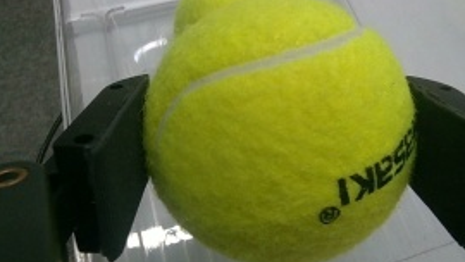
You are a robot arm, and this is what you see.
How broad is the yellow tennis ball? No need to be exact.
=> 7 centimetres
